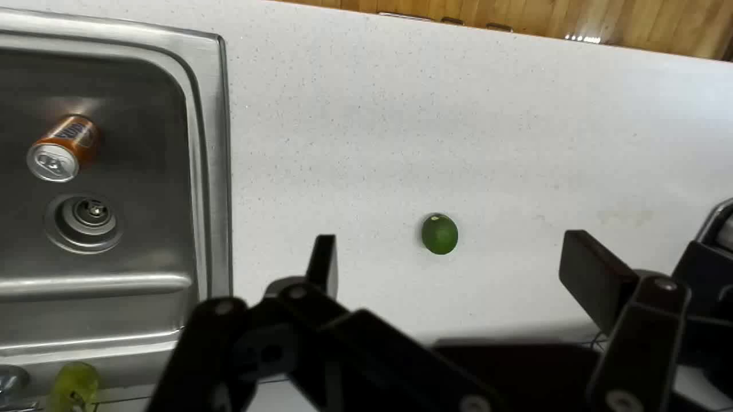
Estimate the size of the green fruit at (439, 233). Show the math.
True size ~ 6.3 cm
Edges: (439, 214), (439, 254)
Size in pixels = 254 - 214 = 40 px
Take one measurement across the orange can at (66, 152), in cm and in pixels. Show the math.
True size ~ 5.9 cm
Edges: (47, 132), (80, 166)
Size in pixels = sqrt((80 - 47)**2 + (166 - 132)**2) = 47 px
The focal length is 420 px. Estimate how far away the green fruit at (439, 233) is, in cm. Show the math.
Depth = focal length * true size / size in pixels = 420 * 6.3 / 40 = 66.2 cm
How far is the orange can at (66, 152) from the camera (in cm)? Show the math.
Depth = focal length * true size / size in pixels = 420 * 5.9 / 47 = 52.7 cm
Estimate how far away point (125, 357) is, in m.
0.662
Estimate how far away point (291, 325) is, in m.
0.107
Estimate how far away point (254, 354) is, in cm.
10.3
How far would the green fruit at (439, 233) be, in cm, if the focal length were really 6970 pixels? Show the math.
Depth = focal length * true size / size in pixels = 6970 * 6.3 / 40 = 1097.8 cm
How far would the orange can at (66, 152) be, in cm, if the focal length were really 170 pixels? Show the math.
Depth = focal length * true size / size in pixels = 170 * 5.9 / 47 = 21.3 cm
